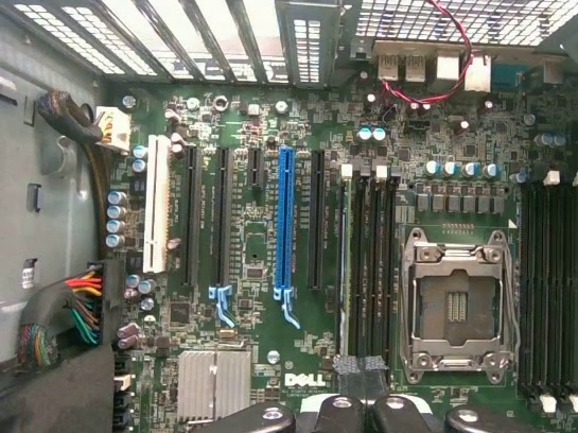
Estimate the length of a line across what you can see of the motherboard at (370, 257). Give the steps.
Physical size ≈ 29.0 cm
Edge pixels: (126, 263), (562, 254)
Size in the image = √((562 - 126)² + (263 - 254)²) = 436 px
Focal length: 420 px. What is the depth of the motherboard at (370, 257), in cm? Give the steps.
Depth = focal length · physical size / size in the image = 420 · 29.0 / 436 = 27.9 cm
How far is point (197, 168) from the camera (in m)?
0.268
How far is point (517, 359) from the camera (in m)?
0.277
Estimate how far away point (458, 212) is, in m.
0.284
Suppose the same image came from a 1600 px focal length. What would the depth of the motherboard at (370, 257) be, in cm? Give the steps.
Depth = focal length · physical size / size in the image = 1600 · 29.0 / 436 = 106.4 cm
